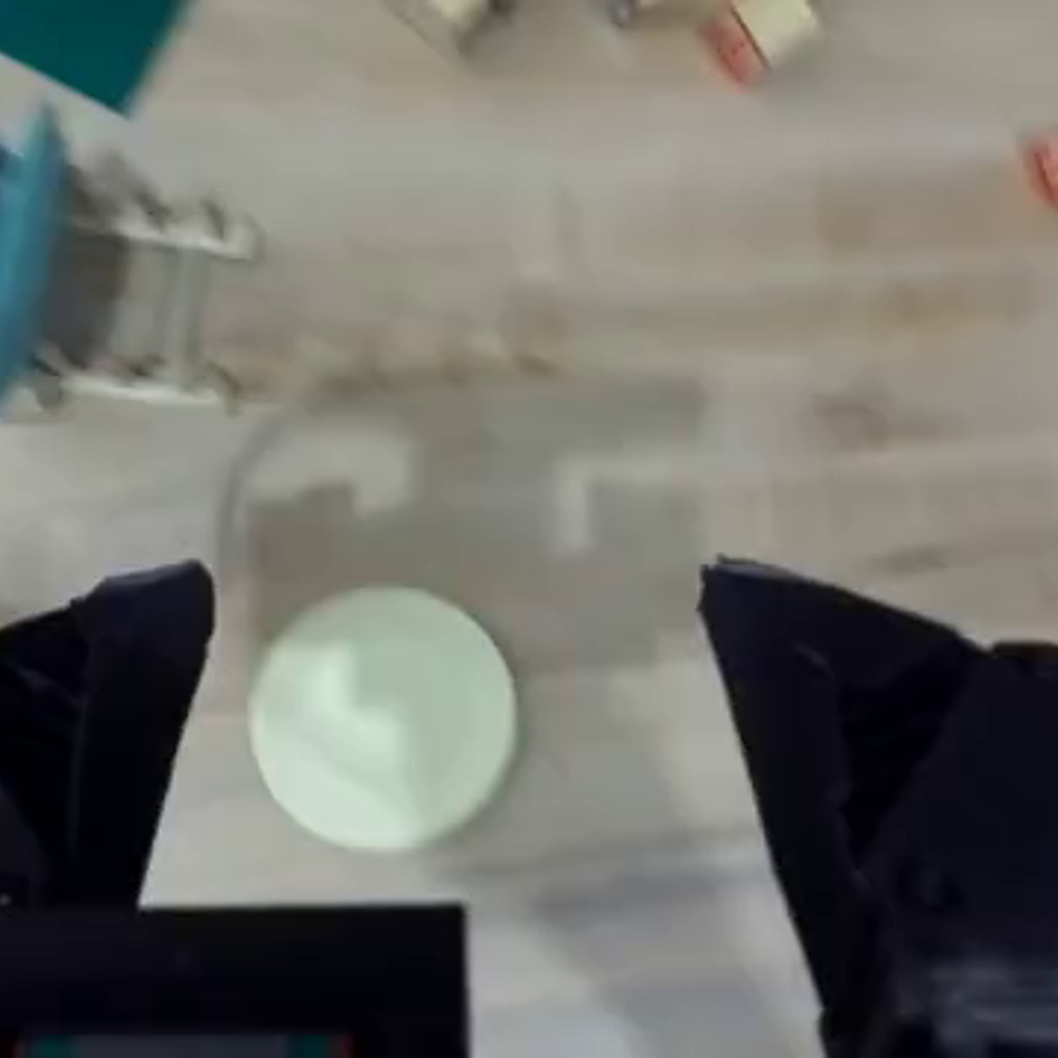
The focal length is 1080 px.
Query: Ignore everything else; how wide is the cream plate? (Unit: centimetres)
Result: 11.8 centimetres
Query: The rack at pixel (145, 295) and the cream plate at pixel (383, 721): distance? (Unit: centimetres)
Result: 21.1 centimetres
